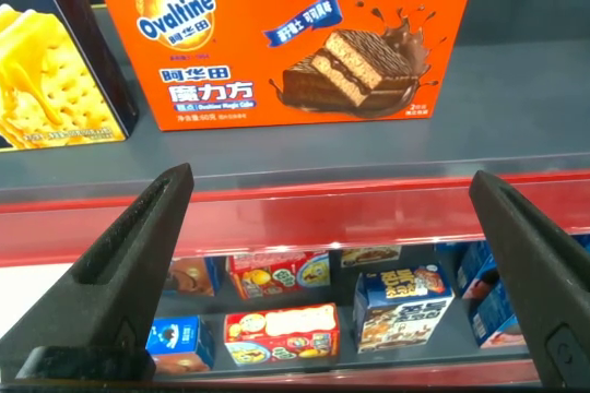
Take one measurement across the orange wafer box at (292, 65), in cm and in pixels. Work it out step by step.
Physical size ≈ 17.5 cm
Edges: (133, 65), (447, 65)
Apparent size = 447 - 133 = 314 px
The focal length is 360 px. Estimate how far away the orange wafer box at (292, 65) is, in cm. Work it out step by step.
Distance = focal length × physical size / apparent size = 360 × 17.5 / 314 = 20.1 cm
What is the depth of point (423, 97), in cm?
22.1
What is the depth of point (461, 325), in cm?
53.3
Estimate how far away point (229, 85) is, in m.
0.207
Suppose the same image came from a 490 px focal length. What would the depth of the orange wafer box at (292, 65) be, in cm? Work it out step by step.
Distance = focal length × physical size / apparent size = 490 × 17.5 / 314 = 27.3 cm
